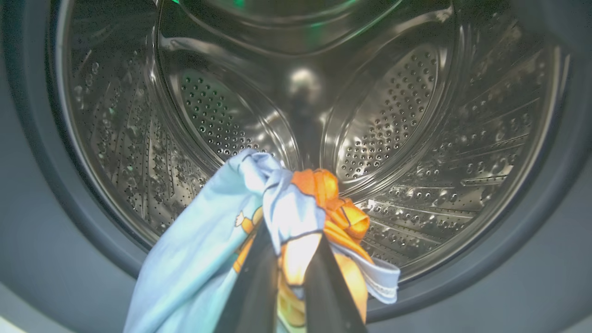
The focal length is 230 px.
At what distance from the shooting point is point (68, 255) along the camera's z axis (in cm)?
14.5

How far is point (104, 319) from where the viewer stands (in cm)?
14.5

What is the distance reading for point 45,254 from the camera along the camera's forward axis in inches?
5.21

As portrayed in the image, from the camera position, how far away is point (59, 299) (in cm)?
13.0

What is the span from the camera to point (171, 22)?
0.923ft

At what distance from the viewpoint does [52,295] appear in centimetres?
12.8

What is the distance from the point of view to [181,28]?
0.953ft

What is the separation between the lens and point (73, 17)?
19.3 centimetres

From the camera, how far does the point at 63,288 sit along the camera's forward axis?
0.440 feet
